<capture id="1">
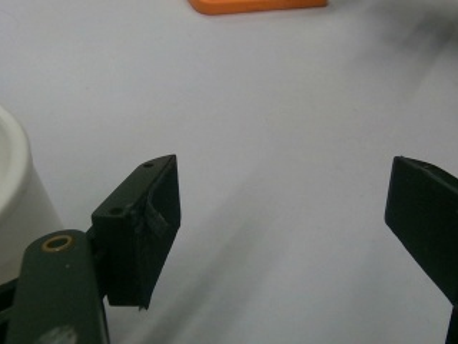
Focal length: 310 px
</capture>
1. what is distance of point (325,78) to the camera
254mm
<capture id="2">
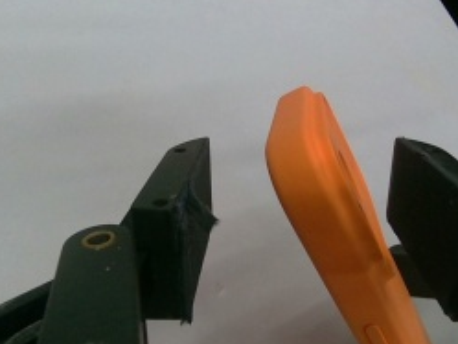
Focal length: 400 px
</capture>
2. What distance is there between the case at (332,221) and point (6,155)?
152mm
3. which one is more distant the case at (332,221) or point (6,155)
Point (6,155)
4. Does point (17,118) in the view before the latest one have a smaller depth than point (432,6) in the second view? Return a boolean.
True
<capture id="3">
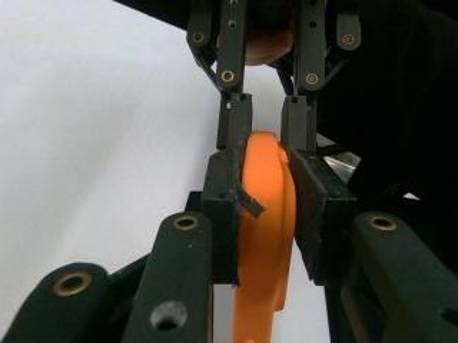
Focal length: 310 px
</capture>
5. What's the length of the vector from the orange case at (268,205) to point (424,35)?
257mm
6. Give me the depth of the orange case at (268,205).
89mm
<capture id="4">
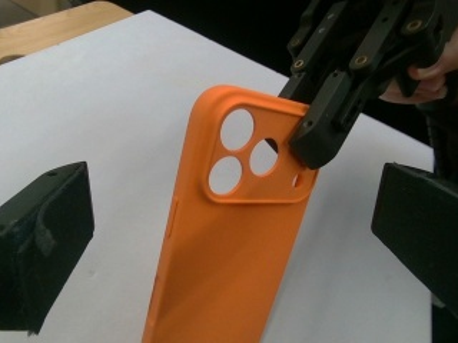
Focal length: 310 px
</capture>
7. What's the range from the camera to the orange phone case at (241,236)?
144mm
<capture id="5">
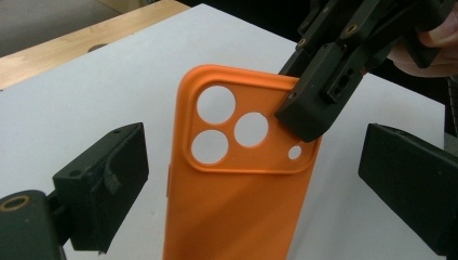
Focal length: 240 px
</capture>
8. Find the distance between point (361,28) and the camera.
78mm
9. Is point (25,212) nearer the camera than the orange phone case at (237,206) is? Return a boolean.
True
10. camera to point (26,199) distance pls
68mm
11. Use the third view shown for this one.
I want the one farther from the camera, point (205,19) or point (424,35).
Point (424,35)
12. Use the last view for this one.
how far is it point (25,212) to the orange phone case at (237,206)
68mm
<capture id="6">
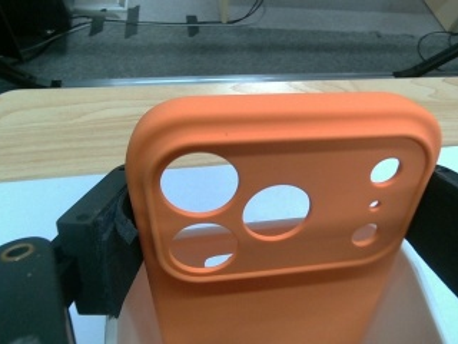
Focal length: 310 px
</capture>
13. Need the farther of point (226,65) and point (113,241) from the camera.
Point (226,65)
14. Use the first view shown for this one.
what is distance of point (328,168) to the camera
201mm
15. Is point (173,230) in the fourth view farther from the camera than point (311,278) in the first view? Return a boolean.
False
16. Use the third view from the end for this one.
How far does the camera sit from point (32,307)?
63mm
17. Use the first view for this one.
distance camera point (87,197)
166mm
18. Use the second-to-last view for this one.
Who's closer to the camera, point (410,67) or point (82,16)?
Point (410,67)
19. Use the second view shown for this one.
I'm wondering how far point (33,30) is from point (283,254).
177mm
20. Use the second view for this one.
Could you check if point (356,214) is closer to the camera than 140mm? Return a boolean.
True
